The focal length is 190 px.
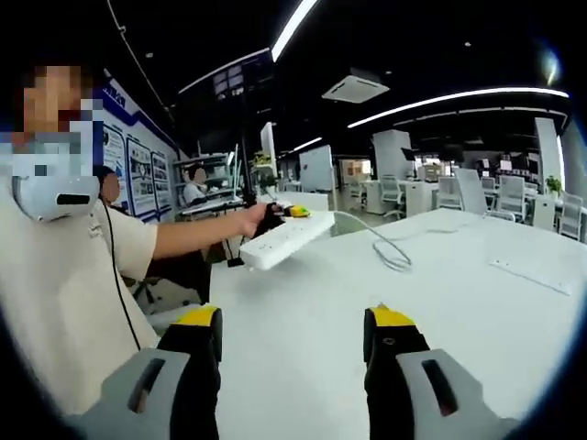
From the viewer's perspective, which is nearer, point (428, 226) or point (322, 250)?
point (322, 250)

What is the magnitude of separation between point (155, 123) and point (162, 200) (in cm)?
151.1

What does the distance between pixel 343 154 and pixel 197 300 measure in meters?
5.216

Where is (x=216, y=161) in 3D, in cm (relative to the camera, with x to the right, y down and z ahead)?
(-188.7, -152.4, 438.8)

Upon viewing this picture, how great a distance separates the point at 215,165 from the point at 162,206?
1876 mm

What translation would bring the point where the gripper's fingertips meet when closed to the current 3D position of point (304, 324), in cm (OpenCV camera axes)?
(0.5, 9.0, 12.1)

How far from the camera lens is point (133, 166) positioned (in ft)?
5.918

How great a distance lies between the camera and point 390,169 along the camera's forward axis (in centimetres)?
555.9

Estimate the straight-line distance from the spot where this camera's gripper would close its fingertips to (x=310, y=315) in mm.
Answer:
166

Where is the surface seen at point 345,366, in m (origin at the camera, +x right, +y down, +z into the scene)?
(0.058, 0.160, 0.166)

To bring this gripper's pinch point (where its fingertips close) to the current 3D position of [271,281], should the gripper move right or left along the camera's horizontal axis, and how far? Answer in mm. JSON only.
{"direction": "left", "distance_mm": 54}

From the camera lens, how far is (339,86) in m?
2.490

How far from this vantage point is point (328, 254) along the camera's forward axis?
0.501 metres

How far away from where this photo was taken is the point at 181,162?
4.091m

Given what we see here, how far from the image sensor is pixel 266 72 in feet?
2.127

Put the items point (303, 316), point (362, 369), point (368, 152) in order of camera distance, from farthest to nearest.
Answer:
point (368, 152)
point (303, 316)
point (362, 369)

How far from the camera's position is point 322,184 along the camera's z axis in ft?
8.318

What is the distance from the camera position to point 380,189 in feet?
12.578

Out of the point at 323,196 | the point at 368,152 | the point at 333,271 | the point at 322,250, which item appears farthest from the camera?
the point at 368,152

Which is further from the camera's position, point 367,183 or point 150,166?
point 367,183

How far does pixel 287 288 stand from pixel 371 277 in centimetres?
16.8

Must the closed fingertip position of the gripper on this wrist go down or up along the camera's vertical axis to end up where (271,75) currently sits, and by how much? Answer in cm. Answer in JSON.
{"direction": "up", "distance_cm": 68.8}

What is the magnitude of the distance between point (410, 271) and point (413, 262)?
0.051 m

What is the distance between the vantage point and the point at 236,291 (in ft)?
1.158

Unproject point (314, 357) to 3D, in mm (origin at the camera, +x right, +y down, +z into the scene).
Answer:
(25, 159, 187)

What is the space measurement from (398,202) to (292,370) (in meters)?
3.785

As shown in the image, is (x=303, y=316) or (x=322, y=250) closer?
(x=303, y=316)
